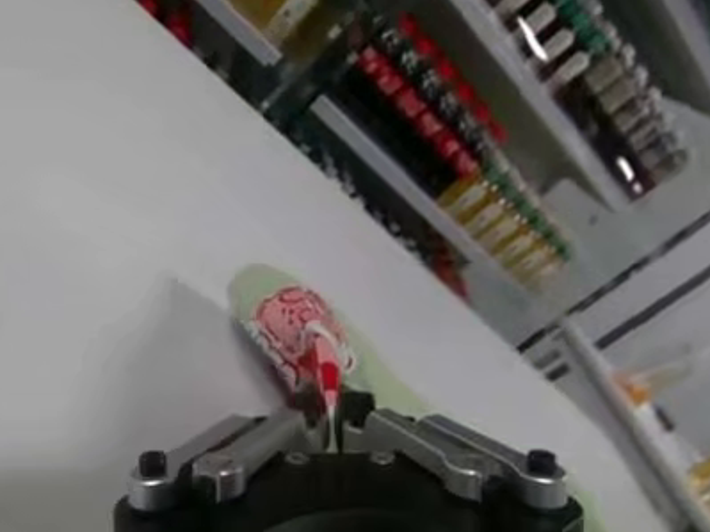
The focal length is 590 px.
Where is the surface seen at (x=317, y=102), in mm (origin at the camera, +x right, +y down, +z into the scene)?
(-82, -350, 1249)

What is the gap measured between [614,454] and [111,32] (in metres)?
0.80

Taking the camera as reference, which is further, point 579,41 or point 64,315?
point 579,41

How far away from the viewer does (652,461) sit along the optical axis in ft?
4.00

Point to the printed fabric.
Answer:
(301, 335)

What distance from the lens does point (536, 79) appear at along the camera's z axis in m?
1.35

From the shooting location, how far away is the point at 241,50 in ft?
4.47

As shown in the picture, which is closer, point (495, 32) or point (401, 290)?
point (401, 290)

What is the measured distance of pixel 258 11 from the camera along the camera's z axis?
115.7 centimetres

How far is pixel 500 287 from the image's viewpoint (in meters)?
1.66

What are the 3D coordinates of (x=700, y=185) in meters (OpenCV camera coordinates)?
(0.875, -0.205, 1.589)

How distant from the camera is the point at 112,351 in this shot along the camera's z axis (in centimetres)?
19.8

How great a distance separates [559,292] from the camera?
1.68 metres

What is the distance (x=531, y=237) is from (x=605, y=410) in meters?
0.47

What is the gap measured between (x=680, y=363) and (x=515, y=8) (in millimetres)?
940

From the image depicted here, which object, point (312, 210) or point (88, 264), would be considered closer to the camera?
point (88, 264)

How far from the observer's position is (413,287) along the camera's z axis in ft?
1.85

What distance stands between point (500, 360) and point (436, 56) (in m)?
0.89
